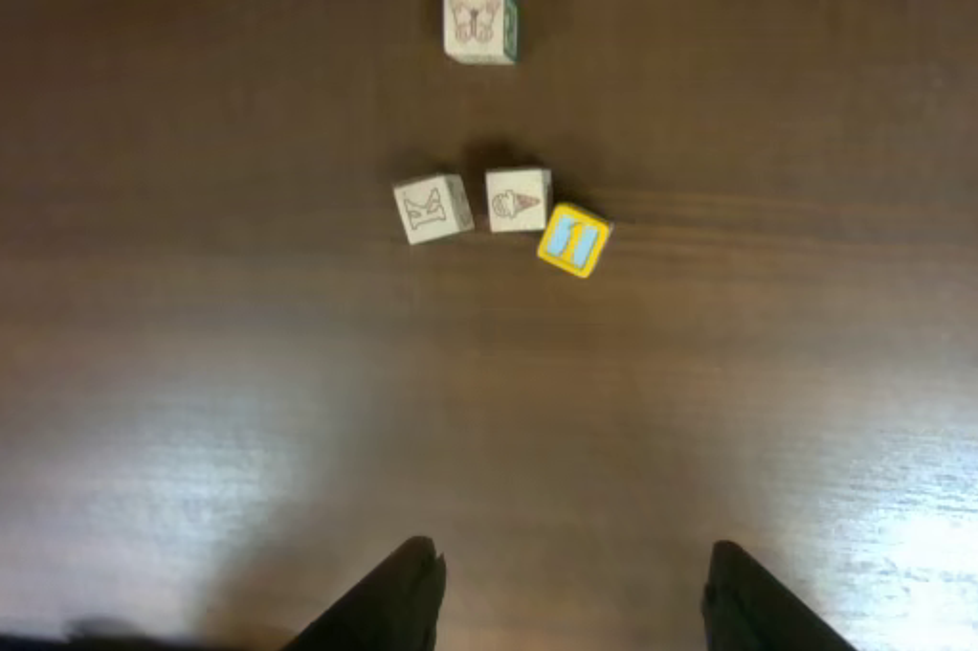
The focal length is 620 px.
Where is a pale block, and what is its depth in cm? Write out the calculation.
Pixel: (431, 200)
Opposite edges: (400, 216), (466, 198)
Size in pixels = sqrt((466 - 400)**2 + (216 - 198)**2) = 68 px
Actual size ~ 3.7 cm
Depth = focal length * actual size / size in pixels = 620 * 3.7 / 68 = 33.7 cm
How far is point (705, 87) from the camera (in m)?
0.327
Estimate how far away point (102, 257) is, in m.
0.404
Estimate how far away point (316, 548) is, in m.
0.435
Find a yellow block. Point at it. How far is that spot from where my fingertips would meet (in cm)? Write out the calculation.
Where the fingertips would meet: pixel (567, 570), depth ~ 9.5 cm
Yellow block: pixel (577, 236), depth ~ 32.6 cm
Ahead = object depth - fingertip depth = 32.6 - 9.5 = 23.1 cm
Right of the fingertips ~ 0.5 cm
Down from the fingertips ~ -9.0 cm
Total distance = sqrt(ahead**2 + right**2 + down**2) = sqrt(23.1**2 + 0.5**2 + (-9.0)**2) = 24.8 cm
